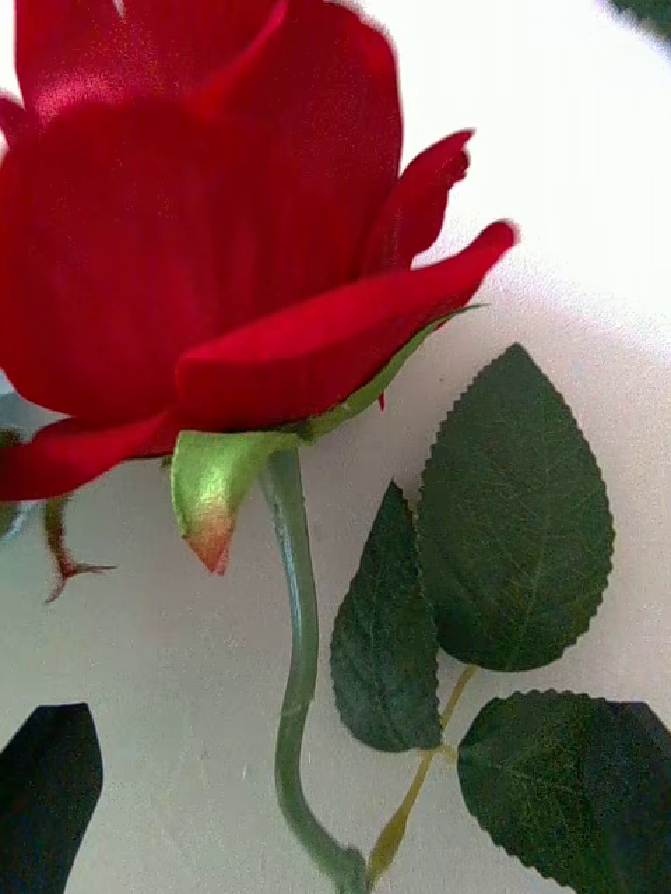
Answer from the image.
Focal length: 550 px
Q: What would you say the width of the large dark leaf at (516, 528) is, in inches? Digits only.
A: 1.8
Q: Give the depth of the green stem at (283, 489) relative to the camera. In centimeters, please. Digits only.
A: 13.3
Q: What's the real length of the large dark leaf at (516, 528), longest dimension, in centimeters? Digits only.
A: 7.1
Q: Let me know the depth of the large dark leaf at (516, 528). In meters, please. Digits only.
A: 0.127
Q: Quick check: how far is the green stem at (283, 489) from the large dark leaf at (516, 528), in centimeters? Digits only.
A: 5.6
